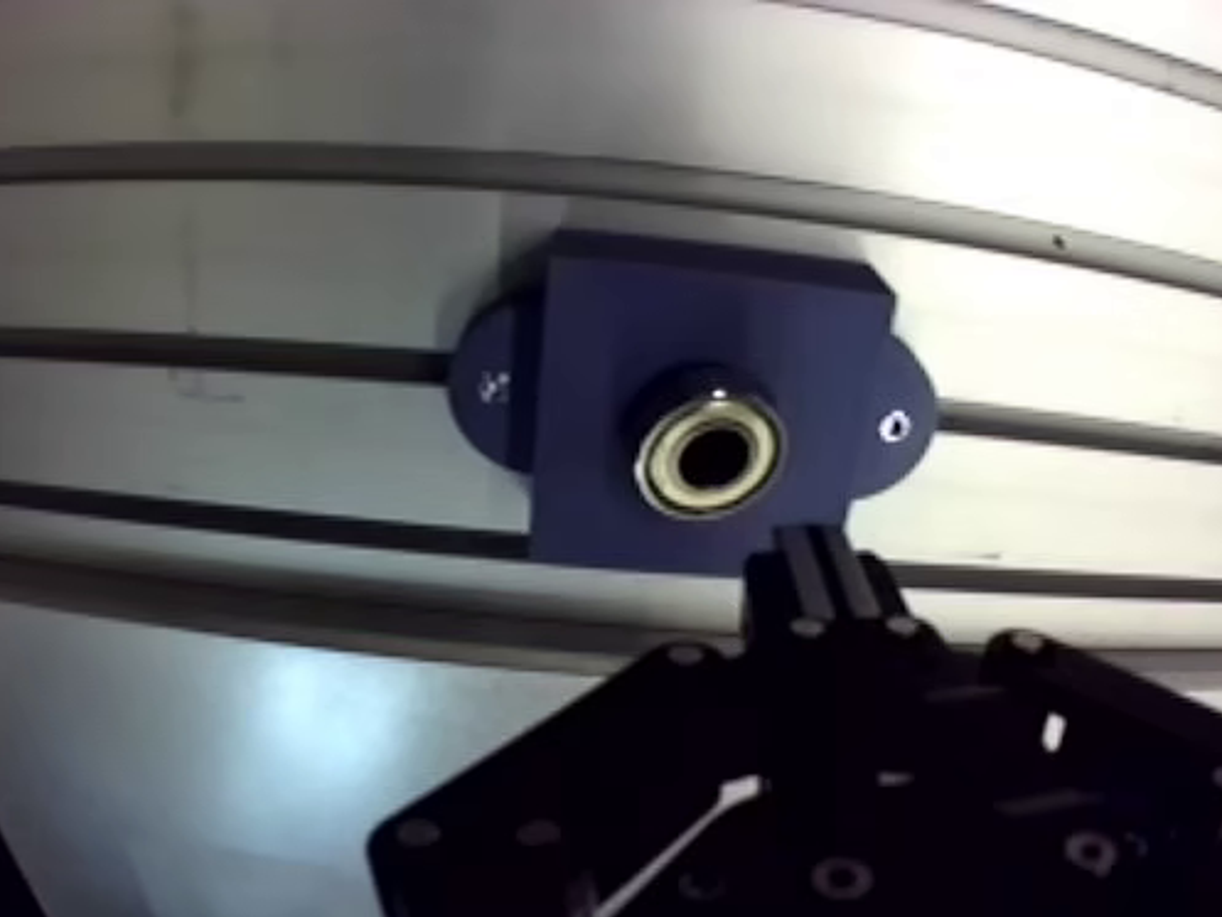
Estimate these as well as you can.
<question>How wide is the dark blue housing at x=613, y=320, so I know how far to open the claw?
A) 18.9cm B) 7.8cm C) 12.1cm</question>
<answer>B)</answer>
<question>So how far away from us is the metal bearing at x=709, y=456 in this picture?
A) 42.5cm B) 14.4cm C) 29.6cm D) 20.7cm</question>
<answer>D)</answer>
<question>What's the real length of the dark blue housing at x=613, y=320, longest dimension?
A) 7.5cm B) 11.9cm</question>
<answer>B)</answer>
<question>the depth at the dark blue housing at x=613, y=320?
A) 19.7cm B) 35.8cm C) 10.8cm D) 5.9cm</question>
<answer>A)</answer>
